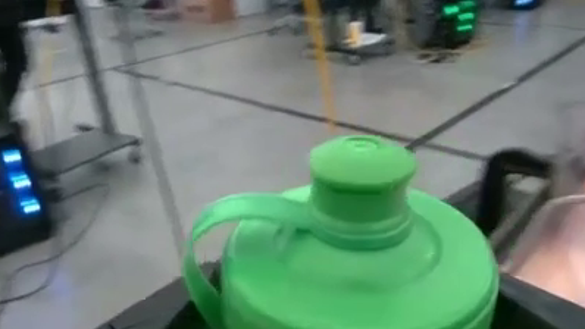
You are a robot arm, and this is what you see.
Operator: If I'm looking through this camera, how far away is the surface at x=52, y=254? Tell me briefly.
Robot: About 189 centimeters from the camera.
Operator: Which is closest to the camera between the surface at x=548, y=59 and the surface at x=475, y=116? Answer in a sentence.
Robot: I'd say the surface at x=475, y=116.
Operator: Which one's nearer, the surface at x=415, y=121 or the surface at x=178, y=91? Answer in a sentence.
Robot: The nearer one is the surface at x=415, y=121.
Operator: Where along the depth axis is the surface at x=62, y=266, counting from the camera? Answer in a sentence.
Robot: The camera is 181 centimeters from the surface at x=62, y=266.
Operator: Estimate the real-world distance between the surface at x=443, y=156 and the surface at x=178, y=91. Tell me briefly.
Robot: roughly 226 centimeters
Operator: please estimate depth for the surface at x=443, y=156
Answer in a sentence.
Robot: I'd estimate 247 centimeters.
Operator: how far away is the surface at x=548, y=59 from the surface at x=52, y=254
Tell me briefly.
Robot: Around 384 centimeters, point to point.
